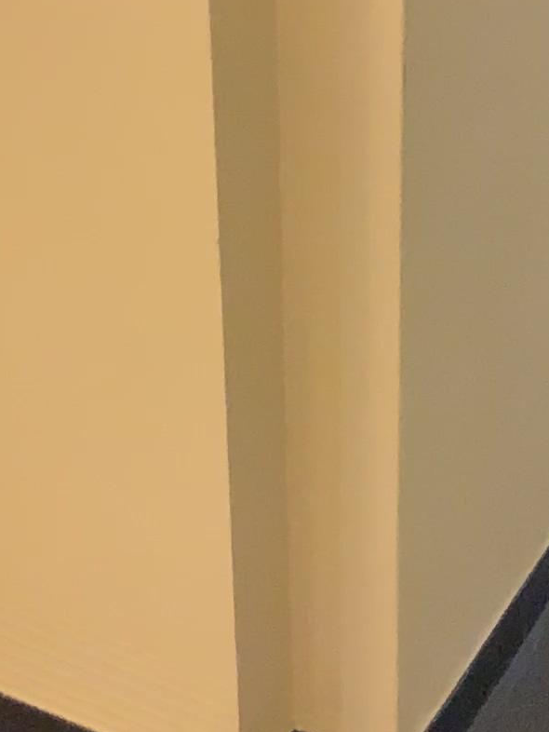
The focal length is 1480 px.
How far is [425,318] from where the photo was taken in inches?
63.0

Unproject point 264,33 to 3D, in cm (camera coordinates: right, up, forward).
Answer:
(-1, 32, 141)

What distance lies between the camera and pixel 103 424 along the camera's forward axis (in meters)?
1.62

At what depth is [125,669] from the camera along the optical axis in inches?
70.0

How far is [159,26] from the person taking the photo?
134cm

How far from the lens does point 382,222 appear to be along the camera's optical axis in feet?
4.87

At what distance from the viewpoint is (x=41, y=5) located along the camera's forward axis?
4.62ft

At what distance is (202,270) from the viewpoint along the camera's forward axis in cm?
146

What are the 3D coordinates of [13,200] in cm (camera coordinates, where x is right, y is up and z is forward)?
(-27, 17, 155)

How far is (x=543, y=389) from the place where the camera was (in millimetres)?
1997

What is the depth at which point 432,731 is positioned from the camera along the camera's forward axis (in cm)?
192

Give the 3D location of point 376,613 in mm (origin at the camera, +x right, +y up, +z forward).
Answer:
(113, -273, 1700)
